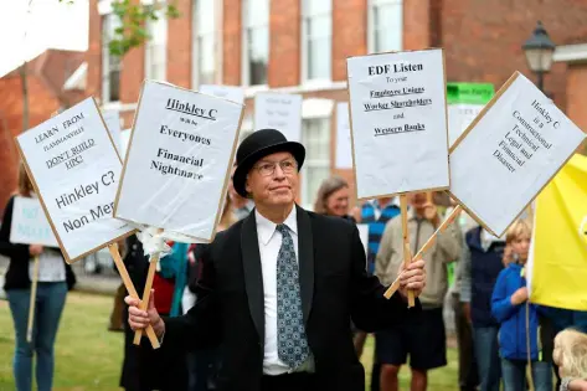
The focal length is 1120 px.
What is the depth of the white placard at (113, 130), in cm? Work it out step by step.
Edges: (105, 109), (120, 152)
Actual size ~ 41.2 cm
Size in the image = sqrt((120 - 105)**2 + (152 - 109)**2) = 46 px
Depth = focal length * actual size / size in the image = 1120 * 41.2 / 46 = 1003.1 cm
